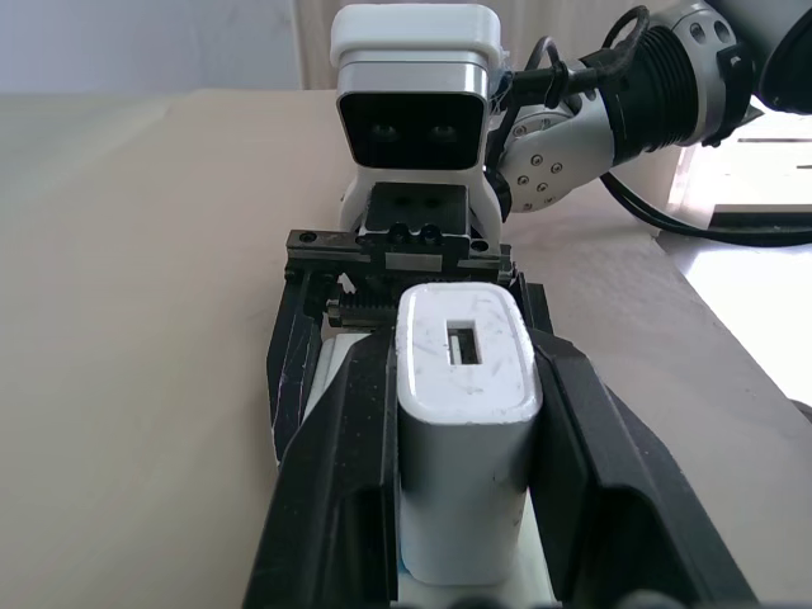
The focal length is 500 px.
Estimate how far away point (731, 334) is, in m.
0.232
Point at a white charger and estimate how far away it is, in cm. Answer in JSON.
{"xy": [462, 430], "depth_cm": 7.1}
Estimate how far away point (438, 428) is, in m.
0.071
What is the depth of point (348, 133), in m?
0.153
